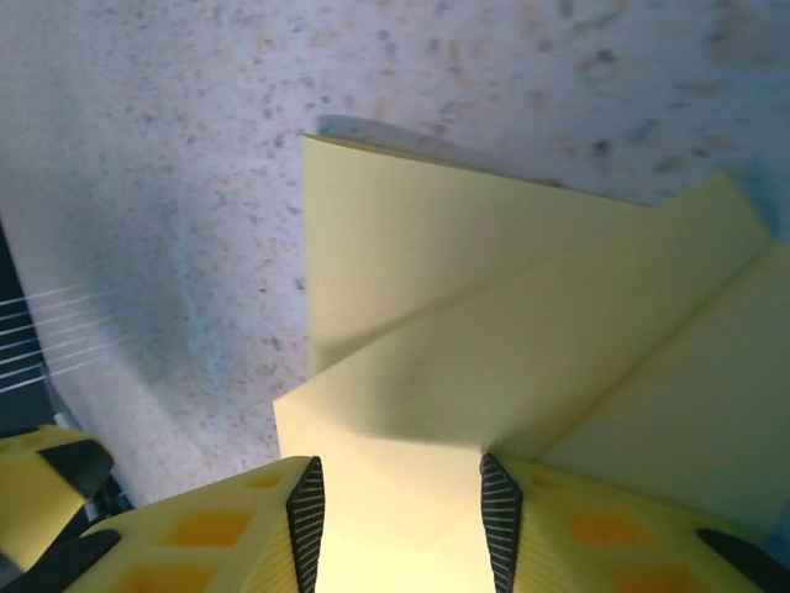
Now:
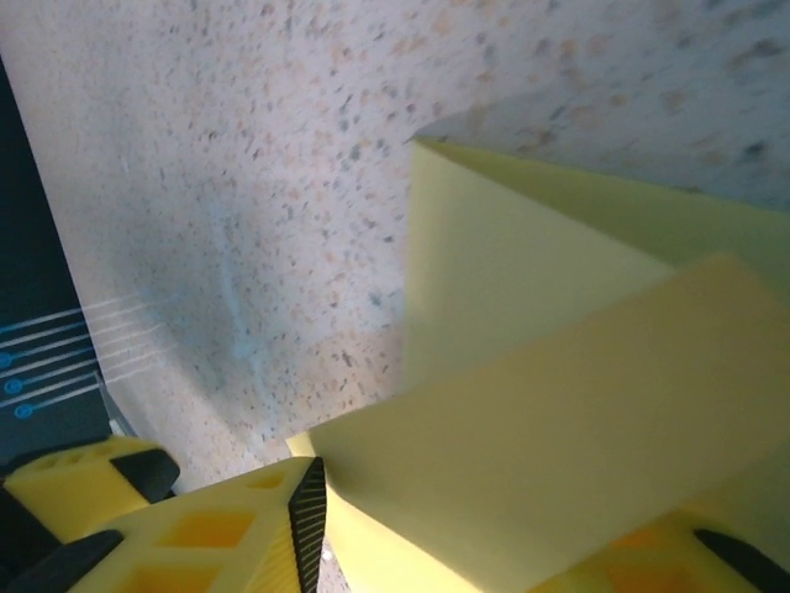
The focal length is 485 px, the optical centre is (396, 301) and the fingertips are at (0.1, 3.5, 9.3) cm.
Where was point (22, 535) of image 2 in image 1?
out of view
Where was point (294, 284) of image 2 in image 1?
[228, 270]
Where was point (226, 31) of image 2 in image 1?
[160, 15]
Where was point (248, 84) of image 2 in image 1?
[182, 70]
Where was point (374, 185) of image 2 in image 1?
[296, 173]
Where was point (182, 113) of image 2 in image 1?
[120, 96]
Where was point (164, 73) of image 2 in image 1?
[102, 55]
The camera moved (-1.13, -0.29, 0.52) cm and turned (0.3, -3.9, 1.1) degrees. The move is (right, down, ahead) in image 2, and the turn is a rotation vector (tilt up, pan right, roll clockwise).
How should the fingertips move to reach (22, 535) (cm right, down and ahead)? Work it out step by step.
Match in image 1: out of view, so can't triangulate
Depth by eye ≈ 19.3 cm
Right of the camera ≈ -15.1 cm
Down from the camera ≈ 9.4 cm
From the fingertips = (right, down, depth) - fingertips = (-15.1, 9.4, 19.3) - (0.1, 3.5, 9.3) = (-15.2, 5.9, 10.0) cm
Would closing now pinch that exact spot? no
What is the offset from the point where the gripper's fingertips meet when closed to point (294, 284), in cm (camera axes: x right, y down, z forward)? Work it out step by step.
Match in image 1: (228, 270)
Lens distortion: small
Corrected for the turn = (228, 270) rotated by (-0.3, 3.9, -1.1) degrees = (264, 276)
Disparity in x = 264 - 294 = -30 px
Pixels from centre = 264 - 396 = -132 px
Depth = (focal length × move right - pixels from centre × move ahead) / disparity = (485 × (-1.13) - (-132) × 0.52) / (-30) = (-548.05 - (-68.64)) / (-30) = -479.41 / (-30) = 16.0 cm
Right of the camera = (x - centre x) × depth / focal length = (294 - 396) × 16.0 / 485 = -3.4 cm
Down from the camera = (y - centre y) × depth / focal length = (284 - 301) × 16.0 / 485 = -0.6 cm
From the fingertips = (right, down, depth) - fingertips = (-3.4, -0.6, 16.0) - (0.1, 3.5, 9.3) = (-3.5, -4.1, 6.7) cm
Would closing now pinch that exact spot? no
